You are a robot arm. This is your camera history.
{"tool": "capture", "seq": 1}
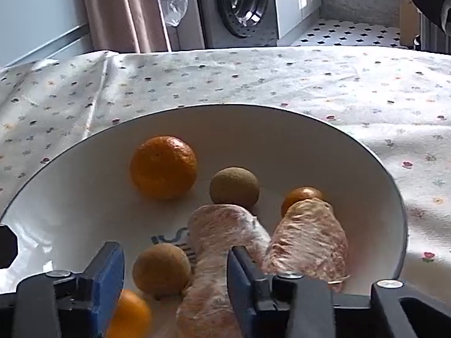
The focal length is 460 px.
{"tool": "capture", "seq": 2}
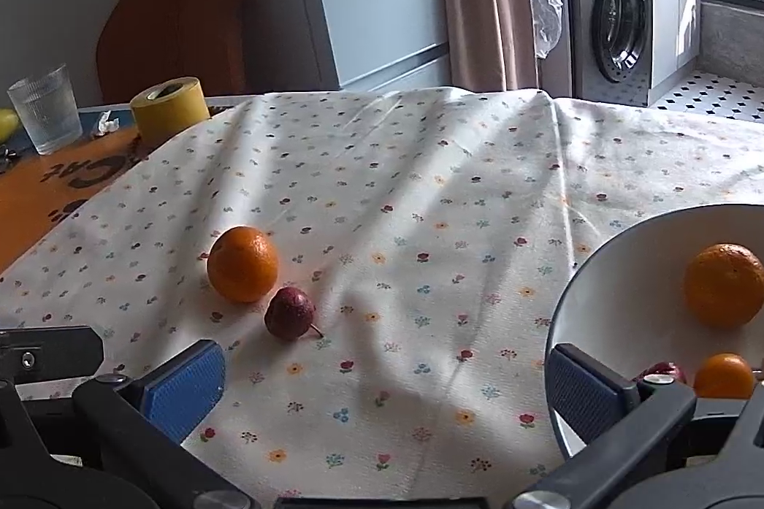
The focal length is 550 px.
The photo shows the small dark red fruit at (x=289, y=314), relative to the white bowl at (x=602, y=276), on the left.
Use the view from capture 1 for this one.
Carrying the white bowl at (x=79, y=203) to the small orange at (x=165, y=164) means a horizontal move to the right in the frame.
